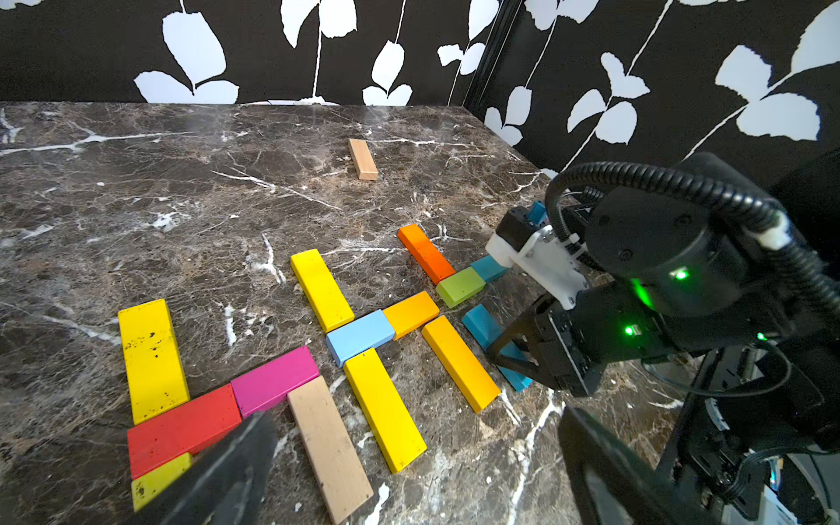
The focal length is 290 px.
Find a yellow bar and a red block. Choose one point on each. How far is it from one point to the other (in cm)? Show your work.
Yellow bar: at (159, 390), depth ~ 20.8 cm
Red block: at (197, 423), depth ~ 20.3 cm
Gap in the image plane ~ 3.6 cm
Depth gap = 20.8 - 20.3 = 0.5 cm
Distance = sqrt(gap in the image plane**2 + depth gap**2) = sqrt(3.6**2 + 0.5**2) = 3.6 cm
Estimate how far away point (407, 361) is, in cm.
29.4
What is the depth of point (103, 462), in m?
0.19
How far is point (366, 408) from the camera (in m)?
0.24
